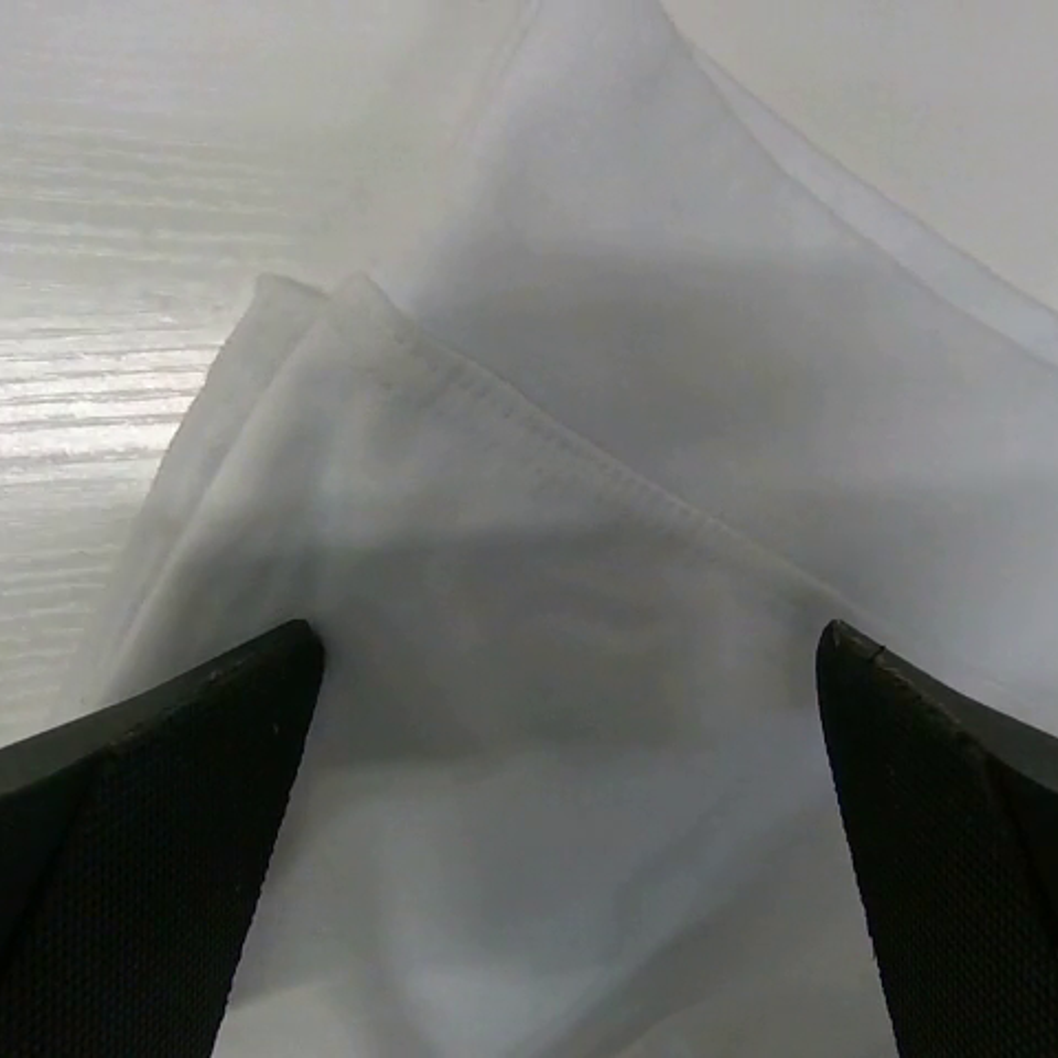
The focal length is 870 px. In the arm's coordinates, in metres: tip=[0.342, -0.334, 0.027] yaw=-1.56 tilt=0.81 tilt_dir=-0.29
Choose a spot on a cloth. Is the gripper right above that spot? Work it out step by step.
Cloth: pixel (679, 408)
Where the gripper would land: (546, 622)
Error right in the image ≈ 0.025 m
Error up in the image ≈ 0.039 m
Image right, in the arm's axes = (cos(yaw), sin(yaw)) = (cos(-1.56), sin(-1.56)) = (0.011, -1.000)
Image up, in the arm's axes = (-sin(yaw), cos(yaw)) = (1.000, 0.011)
Move = error right · image right + error up · image up = 0.025 · (0.011, -1.000) + 0.039 · (1.000, 0.011) = (0.039, -0.025) m
Goal = tip + move = (0.342, -0.334) + (0.039, -0.025) = (0.381, -0.359) m
Length of the move = √(0.039² + (-0.025)²) = 0.046 m
Lined up (within 0.02 m)? 0.046 ≥ 0.02, so no
